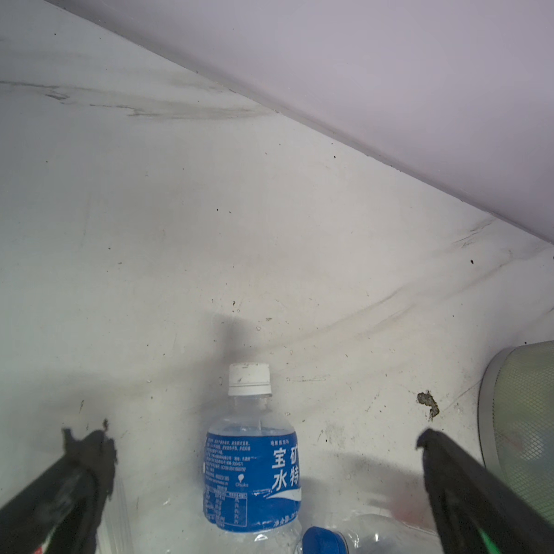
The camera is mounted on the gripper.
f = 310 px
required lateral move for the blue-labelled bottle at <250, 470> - Left.
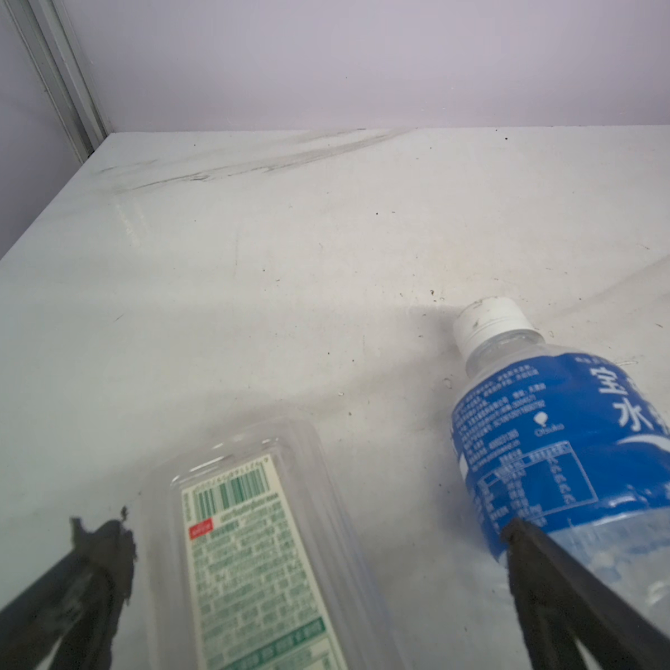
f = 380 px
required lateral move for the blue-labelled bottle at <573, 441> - Right.
